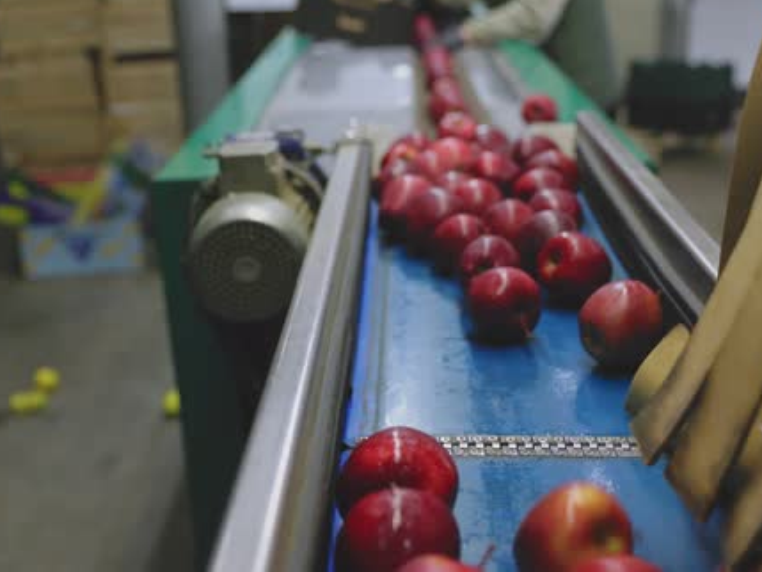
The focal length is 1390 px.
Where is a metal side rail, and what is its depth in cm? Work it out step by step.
Pixel: (647, 221)
Opposite edges: (578, 118), (704, 304)
Size in the image = sqrt((704 - 578)^2 + (304 - 118)^2) = 225 px
Physical size ≈ 21.4 cm
Depth = focal length * physical size / size in the image = 1390 * 21.4 / 225 = 132.2 cm
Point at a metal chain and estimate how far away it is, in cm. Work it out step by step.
Pixel: (539, 446)
Opposite edges: (354, 443), (638, 450)
Size in the image = sqrt((638 - 354)^2 + (450 - 443)^2) = 284 px
Physical size ≈ 22.0 cm
Depth = focal length * physical size / size in the image = 1390 * 22.0 / 284 = 107.7 cm
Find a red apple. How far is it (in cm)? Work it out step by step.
Pixel: (396, 468)
Opposite edges: (340, 473), (453, 460)
Size in the image = sqrt((453 - 340)^2 + (473 - 460)^2) = 114 px
Physical size ≈ 8.0 cm
Depth = focal length * physical size / size in the image = 1390 * 8.0 / 114 = 97.5 cm
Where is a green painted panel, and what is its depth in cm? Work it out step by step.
Pixel: (560, 89)
Opposite edges: (501, 43), (654, 166)
Size in the image = sqrt((654 - 501)^2 + (166 - 43)^2) = 196 px
Physical size ≈ 32.6 cm
Depth = focal length * physical size / size in the image = 1390 * 32.6 / 196 = 231.2 cm
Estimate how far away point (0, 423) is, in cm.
217.9
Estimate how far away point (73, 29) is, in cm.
307.6
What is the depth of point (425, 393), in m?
1.14
